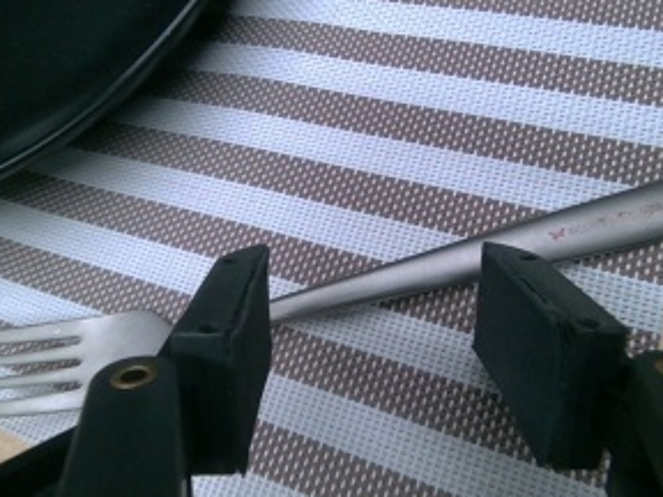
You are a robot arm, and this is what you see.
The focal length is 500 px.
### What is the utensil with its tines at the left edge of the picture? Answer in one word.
Fork

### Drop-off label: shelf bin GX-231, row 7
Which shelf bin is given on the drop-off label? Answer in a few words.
Bin GX-231

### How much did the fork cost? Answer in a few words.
Can't tell from the photo.

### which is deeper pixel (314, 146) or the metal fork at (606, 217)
pixel (314, 146)

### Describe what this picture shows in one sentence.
A robot's black gripper is positioned around the handle of a metal fork lying on a brown and white striped woven mat, with part of a dark, round-edged dish at the top left.

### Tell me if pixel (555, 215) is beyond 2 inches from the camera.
yes

